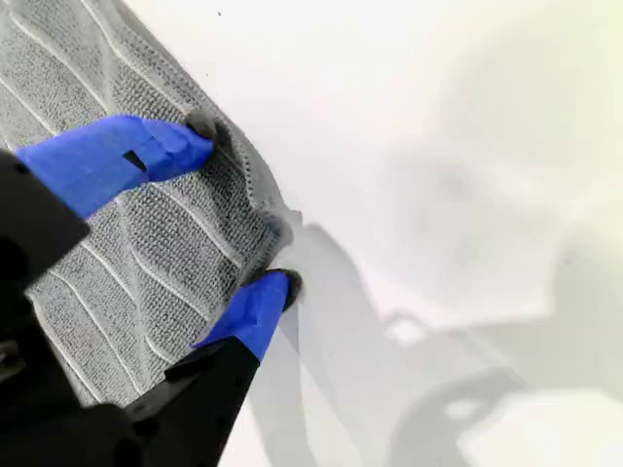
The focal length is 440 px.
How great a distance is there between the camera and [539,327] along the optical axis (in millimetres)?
114

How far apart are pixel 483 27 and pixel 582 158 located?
38 mm

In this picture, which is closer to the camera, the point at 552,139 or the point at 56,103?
the point at 552,139

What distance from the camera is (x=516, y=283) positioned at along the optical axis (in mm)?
114

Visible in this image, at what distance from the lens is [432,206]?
117mm

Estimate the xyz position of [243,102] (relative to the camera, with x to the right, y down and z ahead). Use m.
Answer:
(-0.021, -0.039, 0.132)

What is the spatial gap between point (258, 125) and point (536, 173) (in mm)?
77

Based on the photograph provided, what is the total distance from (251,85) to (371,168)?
43 mm

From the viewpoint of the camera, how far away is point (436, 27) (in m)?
0.106

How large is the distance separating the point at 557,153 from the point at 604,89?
1.6 centimetres

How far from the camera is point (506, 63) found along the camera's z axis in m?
0.102

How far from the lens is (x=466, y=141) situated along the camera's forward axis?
0.110m

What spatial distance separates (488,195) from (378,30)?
0.050 m

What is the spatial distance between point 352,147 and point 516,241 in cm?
4.9

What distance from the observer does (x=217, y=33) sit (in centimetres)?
12.9

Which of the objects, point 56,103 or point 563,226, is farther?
point 56,103

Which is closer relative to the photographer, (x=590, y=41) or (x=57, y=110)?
(x=590, y=41)

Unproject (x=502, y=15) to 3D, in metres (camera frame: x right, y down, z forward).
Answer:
(0.043, -0.049, 0.100)

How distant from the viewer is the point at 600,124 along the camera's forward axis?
0.098 metres

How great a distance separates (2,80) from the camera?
0.171 metres

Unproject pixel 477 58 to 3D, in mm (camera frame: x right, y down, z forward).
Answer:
(38, -41, 104)
